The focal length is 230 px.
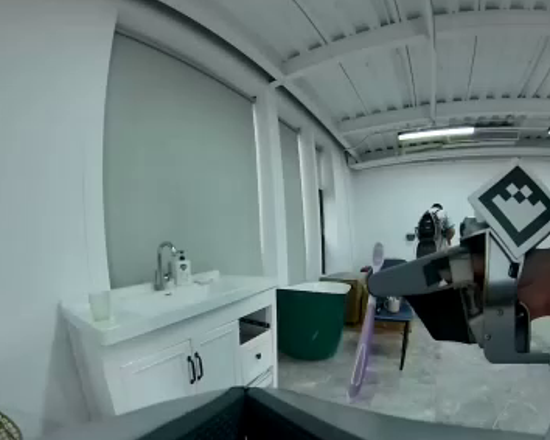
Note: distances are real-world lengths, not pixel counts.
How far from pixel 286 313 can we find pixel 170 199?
1.238 metres

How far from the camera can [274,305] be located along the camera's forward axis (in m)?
1.271

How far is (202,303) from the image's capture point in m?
0.803

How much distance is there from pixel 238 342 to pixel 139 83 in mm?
1727

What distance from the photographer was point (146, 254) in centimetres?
126.2

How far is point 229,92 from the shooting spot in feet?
7.299

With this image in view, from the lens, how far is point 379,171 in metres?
4.852

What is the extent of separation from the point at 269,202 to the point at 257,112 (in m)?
1.013

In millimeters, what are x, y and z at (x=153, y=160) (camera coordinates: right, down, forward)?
(-765, -408, 1408)

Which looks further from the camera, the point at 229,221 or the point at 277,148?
the point at 277,148

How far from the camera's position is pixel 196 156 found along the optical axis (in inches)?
68.71

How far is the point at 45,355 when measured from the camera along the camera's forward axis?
589 mm

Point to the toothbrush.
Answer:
(364, 349)

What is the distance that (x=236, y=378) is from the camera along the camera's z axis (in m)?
0.940

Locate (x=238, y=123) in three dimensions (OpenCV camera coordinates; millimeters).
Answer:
(-336, -950, 2279)

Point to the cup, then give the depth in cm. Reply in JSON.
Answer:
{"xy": [103, 307], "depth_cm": 62.6}

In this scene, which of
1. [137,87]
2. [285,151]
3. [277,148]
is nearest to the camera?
[137,87]

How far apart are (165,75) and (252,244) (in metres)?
1.591

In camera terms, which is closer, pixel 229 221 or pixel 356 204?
pixel 229 221
